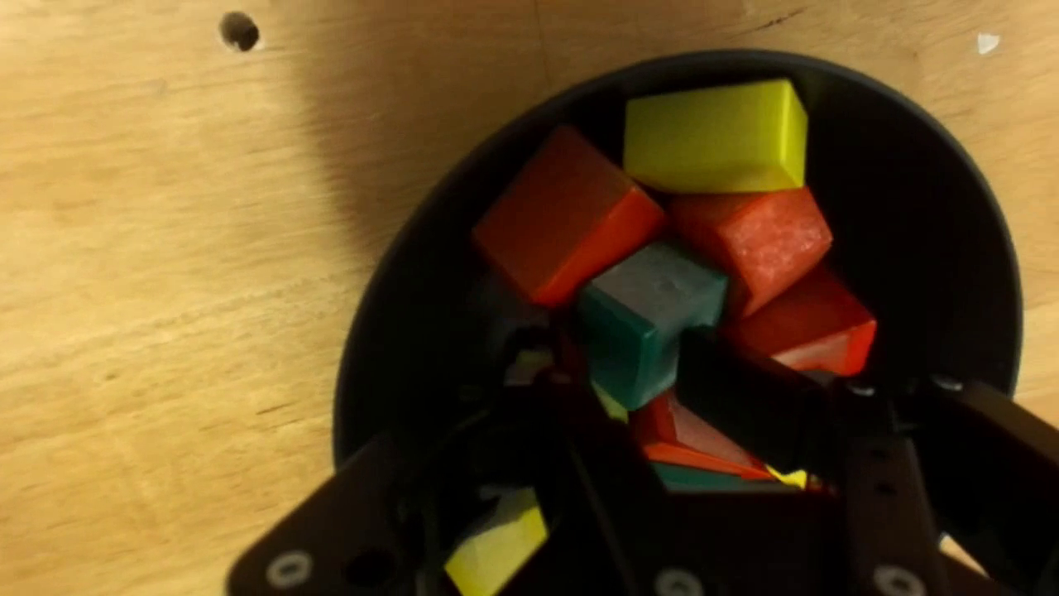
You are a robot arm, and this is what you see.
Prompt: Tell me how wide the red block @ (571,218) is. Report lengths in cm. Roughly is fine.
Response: I'd say 4 cm.

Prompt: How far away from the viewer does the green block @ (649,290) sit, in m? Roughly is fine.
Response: Roughly 0.15 m from the viewpoint.

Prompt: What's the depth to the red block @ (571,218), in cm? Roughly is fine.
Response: 15 cm, roughly.

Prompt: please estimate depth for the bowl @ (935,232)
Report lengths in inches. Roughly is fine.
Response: I'd estimate 6 in.

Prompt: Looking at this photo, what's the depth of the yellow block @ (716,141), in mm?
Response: The yellow block @ (716,141) sits about 133 mm away.

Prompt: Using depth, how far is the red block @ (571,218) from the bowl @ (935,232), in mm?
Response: About 92 mm, straight-line.

